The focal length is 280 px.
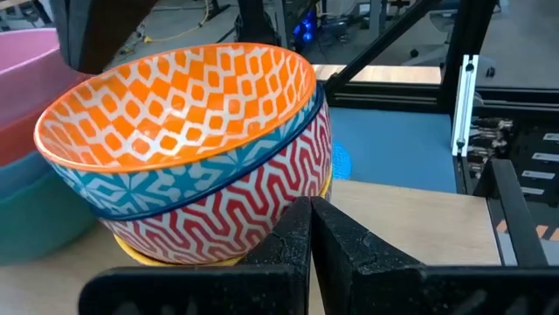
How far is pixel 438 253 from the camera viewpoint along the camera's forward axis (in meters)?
0.16

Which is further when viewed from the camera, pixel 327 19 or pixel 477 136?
pixel 327 19

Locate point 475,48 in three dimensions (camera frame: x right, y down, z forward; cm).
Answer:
(28.2, -16.2, 40.8)

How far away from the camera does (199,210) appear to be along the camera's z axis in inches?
3.68

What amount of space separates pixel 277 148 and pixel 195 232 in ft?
0.13

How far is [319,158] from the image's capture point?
115mm

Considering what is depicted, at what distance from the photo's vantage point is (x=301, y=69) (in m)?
0.14

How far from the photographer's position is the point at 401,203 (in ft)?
0.60

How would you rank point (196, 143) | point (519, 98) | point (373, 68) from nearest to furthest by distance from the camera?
point (196, 143), point (519, 98), point (373, 68)

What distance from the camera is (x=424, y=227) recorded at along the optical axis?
16.9 cm

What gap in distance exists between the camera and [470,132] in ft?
1.51

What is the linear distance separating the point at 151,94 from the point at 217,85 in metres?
0.04

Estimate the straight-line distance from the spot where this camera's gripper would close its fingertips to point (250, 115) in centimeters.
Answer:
9.3

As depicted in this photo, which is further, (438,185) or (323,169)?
(438,185)

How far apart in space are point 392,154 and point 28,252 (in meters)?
0.41

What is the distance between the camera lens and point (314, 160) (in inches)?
4.40

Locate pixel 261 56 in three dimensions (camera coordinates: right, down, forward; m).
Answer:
(-0.012, -0.061, 0.166)

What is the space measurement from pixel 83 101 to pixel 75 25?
42 mm

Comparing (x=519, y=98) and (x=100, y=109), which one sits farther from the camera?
(x=519, y=98)

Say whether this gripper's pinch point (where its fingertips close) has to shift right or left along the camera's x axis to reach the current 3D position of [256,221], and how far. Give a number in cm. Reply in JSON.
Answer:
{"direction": "left", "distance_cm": 1.9}

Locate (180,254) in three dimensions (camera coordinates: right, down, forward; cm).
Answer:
(-3.8, 3.5, 10.5)

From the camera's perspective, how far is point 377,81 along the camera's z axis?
0.54 meters

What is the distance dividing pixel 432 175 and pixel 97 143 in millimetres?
380

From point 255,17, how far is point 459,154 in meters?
0.37

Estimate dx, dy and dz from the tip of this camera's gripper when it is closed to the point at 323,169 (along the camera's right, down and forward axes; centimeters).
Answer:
(0.8, -1.5, 1.1)

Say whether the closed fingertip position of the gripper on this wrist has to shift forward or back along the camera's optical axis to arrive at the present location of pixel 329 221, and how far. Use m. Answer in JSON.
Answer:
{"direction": "back", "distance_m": 0.028}

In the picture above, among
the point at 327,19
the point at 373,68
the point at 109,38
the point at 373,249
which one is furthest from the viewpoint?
the point at 327,19
